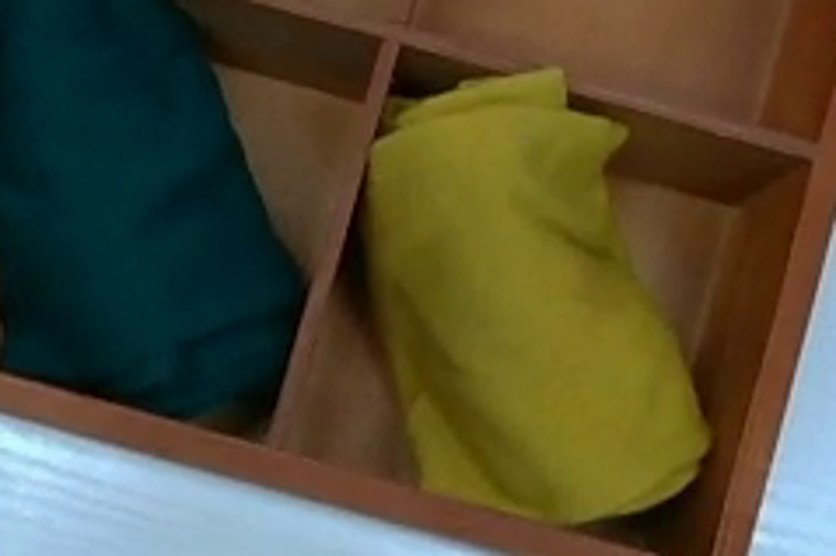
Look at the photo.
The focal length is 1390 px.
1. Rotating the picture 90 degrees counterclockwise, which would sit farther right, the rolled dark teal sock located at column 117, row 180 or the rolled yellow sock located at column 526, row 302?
the rolled yellow sock
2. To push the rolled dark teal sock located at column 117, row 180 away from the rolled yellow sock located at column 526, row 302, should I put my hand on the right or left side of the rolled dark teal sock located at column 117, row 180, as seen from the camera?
right
